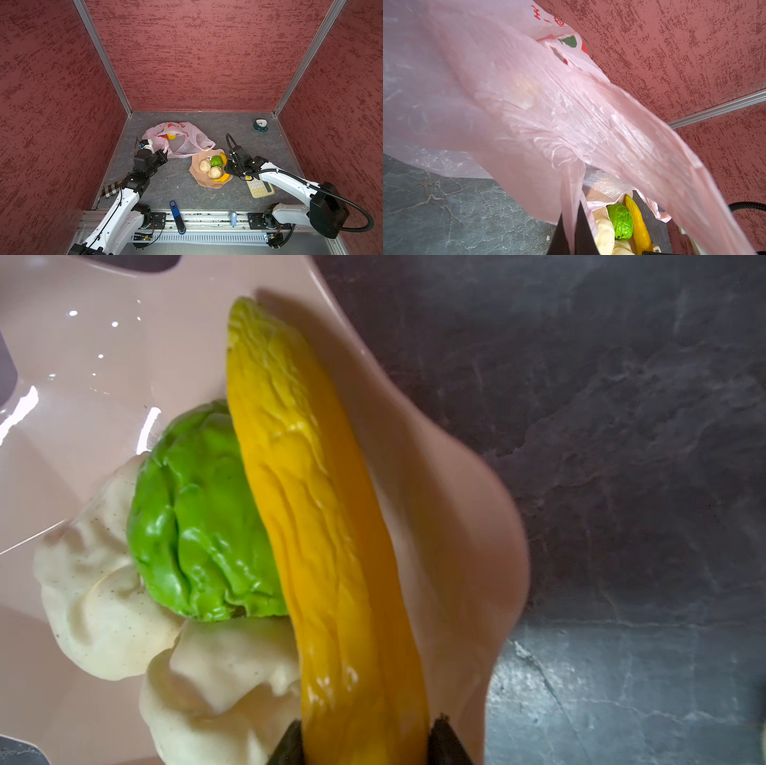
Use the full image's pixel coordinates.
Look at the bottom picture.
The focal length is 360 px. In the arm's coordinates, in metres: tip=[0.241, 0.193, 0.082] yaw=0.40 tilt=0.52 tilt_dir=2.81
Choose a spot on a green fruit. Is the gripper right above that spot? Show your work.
Green fruit: pixel (199, 515)
Spot straight below the gripper: (359, 745)
Gap right in the image ≈ -0.045 m
Gap up in the image ≈ 0.055 m
Image right, in the arm's axes = (cos(yaw), sin(yaw)) = (cos(0.40), sin(0.40)) = (0.921, 0.389)
Image up, in the arm's axes = (-sin(yaw), cos(yaw)) = (-0.389, 0.921)
Move = gap right × image right + gap up × image up = -0.045 × (0.921, 0.389) + 0.055 × (-0.389, 0.921) = (-0.063, 0.033) m
Target = tip + move = (0.241, 0.193) + (-0.063, 0.033) = (0.178, 0.226) m
Distance to move = √((-0.063)² + 0.033²) = 0.071 m
Lined up (within 0.02 m)? 0.071 ≥ 0.02, so no
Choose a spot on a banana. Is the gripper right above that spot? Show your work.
Banana: pixel (317, 504)
Spot straight below the gripper: (359, 745)
Gap right in the image ≈ -0.006 m
Gap up in the image ≈ 0.059 m
Image right, in the arm's axes = (cos(yaw), sin(yaw)) = (cos(0.40), sin(0.40)) = (0.921, 0.389)
Image up, in the arm's axes = (-sin(yaw), cos(yaw)) = (-0.389, 0.921)
Move = gap right × image right + gap up × image up = -0.006 × (0.921, 0.389) + 0.059 × (-0.389, 0.921) = (-0.028, 0.052) m
Target = tip + move = (0.241, 0.193) + (-0.028, 0.052) = (0.213, 0.245) m
Distance to move = √((-0.028)² + 0.052²) = 0.059 m
Lined up (within 0.02 m)? 0.059 ≥ 0.02, so no
